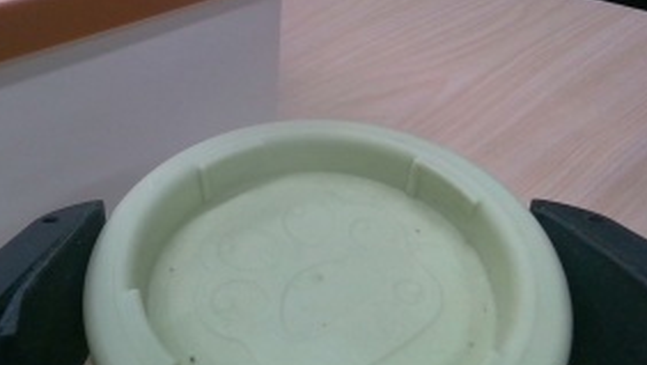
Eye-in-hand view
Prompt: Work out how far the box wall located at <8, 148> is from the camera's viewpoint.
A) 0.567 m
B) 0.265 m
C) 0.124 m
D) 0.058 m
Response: C)

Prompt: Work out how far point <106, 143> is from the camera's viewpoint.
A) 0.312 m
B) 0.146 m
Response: B)

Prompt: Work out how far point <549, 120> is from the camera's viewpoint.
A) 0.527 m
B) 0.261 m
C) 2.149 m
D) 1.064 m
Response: B)

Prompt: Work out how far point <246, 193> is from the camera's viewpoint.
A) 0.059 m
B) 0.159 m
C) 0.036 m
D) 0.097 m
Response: D)

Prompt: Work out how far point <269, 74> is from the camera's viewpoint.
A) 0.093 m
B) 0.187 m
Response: B)

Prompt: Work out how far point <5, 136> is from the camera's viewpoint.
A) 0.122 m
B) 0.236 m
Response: A)

